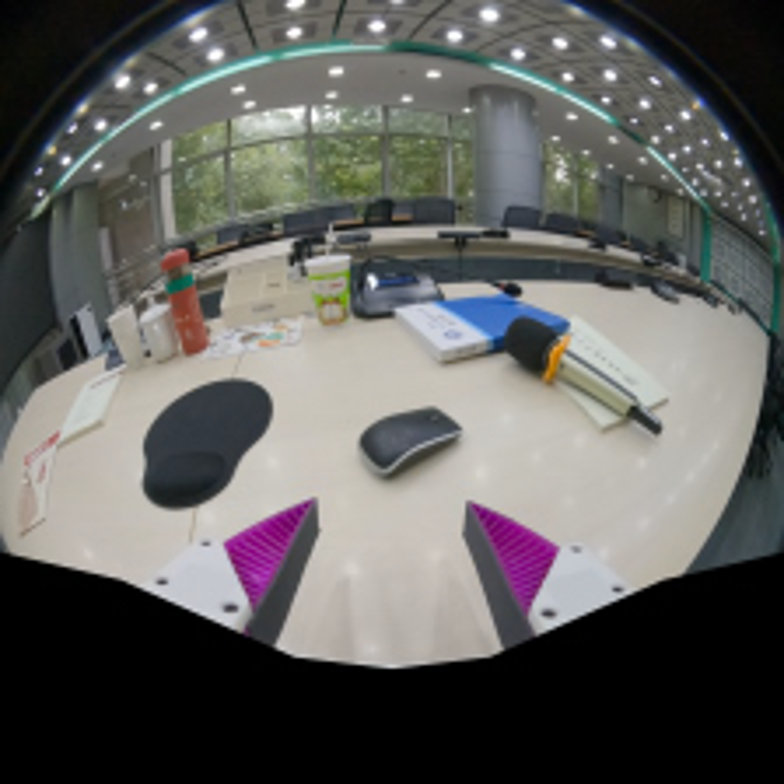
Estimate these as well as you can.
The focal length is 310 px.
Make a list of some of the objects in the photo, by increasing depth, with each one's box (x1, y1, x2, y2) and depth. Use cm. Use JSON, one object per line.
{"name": "black computer mouse", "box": [360, 406, 462, 476], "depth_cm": 29.4}
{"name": "black mouse pad", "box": [144, 382, 273, 508], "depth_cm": 31.8}
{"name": "black microphone", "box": [504, 315, 662, 434], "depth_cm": 38.9}
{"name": "blue and white book", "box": [396, 294, 570, 364], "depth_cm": 49.6}
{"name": "red bottle", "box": [161, 248, 210, 354], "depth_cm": 50.5}
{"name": "green and white cup", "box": [304, 256, 350, 326], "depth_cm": 51.9}
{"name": "black office chair", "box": [364, 200, 396, 228], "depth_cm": 264.1}
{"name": "black office chair", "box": [413, 196, 455, 224], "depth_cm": 280.0}
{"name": "black office chair", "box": [595, 224, 626, 245], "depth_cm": 281.5}
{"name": "black office chair", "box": [500, 206, 542, 231], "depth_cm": 294.9}
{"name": "black office chair", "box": [542, 214, 578, 234], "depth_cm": 327.6}
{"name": "black office chair", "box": [217, 224, 248, 245], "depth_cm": 365.7}

